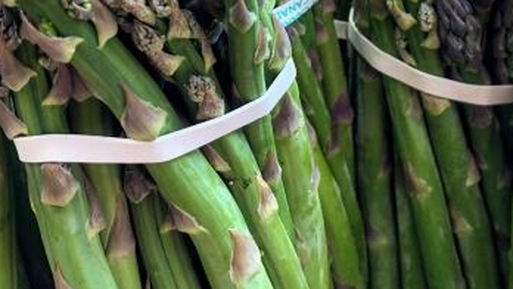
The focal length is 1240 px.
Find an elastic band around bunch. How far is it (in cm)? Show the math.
Location: (151, 148)
Edge pixels: (21, 159), (286, 92)
Size in the image = sqrt((286 - 21)^2 + (159 - 92)^2) = 273 px
Physical size: about 7.2 cm
Distance from the camera = focal length * physical size / size in the image = 1240 * 7.2 / 273 = 32.7 cm
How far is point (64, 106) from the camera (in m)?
0.328
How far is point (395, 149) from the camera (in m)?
0.435
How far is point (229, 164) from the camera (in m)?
0.339
